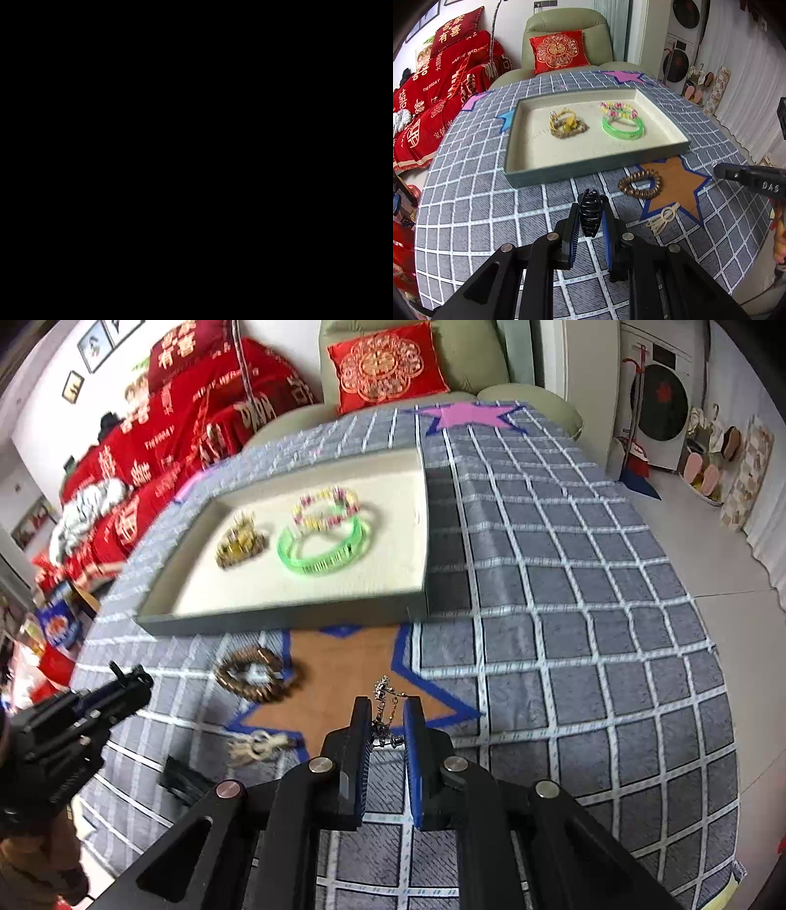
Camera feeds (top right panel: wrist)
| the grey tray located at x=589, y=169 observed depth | 7.7 in |
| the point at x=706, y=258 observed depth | 5.1 in |
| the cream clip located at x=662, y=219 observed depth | 6.5 in |
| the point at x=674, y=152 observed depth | 8.8 in |
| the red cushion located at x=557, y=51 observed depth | 32.6 in |
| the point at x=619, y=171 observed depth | 8.4 in |
